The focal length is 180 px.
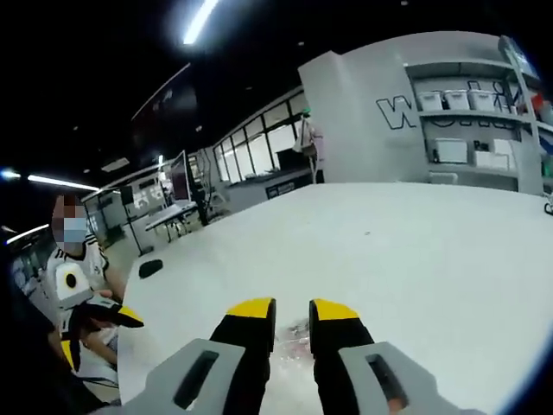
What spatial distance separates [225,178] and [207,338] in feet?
19.213

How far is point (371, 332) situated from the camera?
6.86 inches

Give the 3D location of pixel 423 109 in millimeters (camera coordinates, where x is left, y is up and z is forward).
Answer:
(-1414, 1088, 1238)

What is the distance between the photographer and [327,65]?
1935mm

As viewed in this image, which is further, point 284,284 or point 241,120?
point 241,120

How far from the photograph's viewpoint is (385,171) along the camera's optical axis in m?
2.099

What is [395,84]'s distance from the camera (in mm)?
1484

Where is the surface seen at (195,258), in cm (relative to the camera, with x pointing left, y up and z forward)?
(28.2, -13.4, 50.7)

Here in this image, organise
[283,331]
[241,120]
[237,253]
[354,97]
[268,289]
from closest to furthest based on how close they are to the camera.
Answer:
[283,331] < [268,289] < [237,253] < [354,97] < [241,120]

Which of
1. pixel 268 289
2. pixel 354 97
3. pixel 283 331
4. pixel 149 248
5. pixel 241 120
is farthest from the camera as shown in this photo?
pixel 241 120

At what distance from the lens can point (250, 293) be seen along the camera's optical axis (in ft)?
1.016

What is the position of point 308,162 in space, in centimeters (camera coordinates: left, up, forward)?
(-38.8, 89.8, 305.5)

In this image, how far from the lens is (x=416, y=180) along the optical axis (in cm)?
180.0

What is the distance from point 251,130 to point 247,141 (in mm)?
370

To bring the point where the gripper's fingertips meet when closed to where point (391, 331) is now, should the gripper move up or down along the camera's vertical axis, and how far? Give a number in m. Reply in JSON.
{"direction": "down", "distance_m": 0.088}

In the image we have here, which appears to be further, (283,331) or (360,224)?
(360,224)

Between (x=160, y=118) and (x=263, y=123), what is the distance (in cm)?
400.0

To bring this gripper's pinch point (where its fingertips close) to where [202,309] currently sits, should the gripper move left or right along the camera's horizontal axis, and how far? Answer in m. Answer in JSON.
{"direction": "left", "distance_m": 0.165}

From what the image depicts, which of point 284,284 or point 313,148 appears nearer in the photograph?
point 284,284

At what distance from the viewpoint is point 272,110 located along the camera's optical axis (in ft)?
12.592

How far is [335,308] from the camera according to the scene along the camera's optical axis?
0.089 m

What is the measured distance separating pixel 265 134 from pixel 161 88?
3946 mm

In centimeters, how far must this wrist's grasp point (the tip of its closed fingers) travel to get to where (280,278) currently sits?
22.2

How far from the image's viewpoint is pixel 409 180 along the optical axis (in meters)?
1.879

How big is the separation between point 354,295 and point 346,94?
260.0 cm

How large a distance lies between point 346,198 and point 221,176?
5.505 m

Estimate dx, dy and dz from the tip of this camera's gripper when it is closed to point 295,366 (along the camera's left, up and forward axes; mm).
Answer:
(0, -118, 28)
